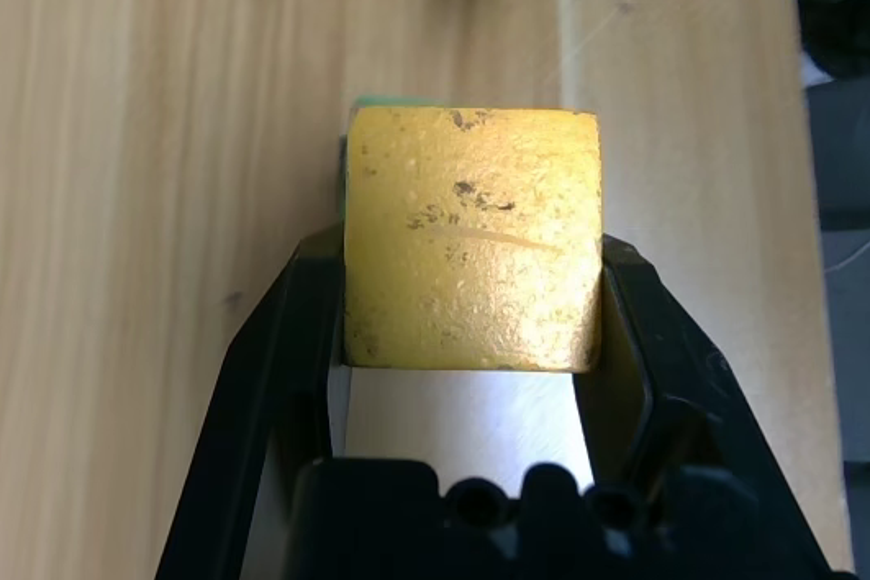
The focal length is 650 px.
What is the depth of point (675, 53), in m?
0.24
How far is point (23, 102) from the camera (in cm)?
23.8
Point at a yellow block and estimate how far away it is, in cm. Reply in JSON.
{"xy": [474, 217], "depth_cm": 9.8}
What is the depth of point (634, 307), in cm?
9.2
